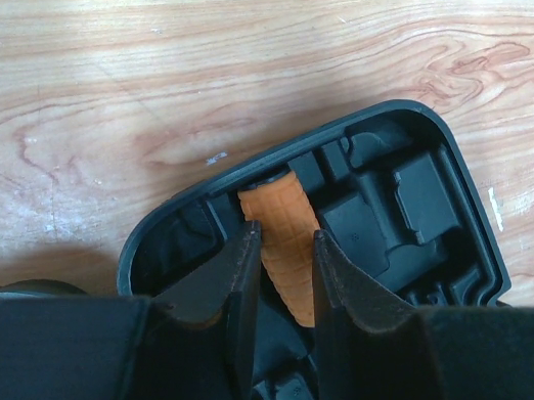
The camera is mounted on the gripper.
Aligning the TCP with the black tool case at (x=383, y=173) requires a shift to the right.
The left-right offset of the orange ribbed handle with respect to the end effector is 0.003 m to the left.
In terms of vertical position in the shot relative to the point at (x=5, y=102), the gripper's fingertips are further down.
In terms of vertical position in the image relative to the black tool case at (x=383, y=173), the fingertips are further down.
